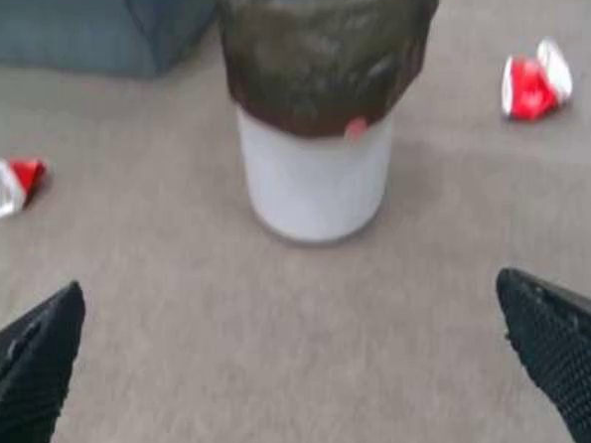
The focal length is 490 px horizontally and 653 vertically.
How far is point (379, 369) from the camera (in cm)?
56.0
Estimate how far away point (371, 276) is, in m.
0.654
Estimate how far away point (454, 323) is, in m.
0.591
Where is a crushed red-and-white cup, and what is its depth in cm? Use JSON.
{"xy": [537, 83], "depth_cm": 83.9}
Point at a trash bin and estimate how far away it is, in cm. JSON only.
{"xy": [293, 24], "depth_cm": 50.2}
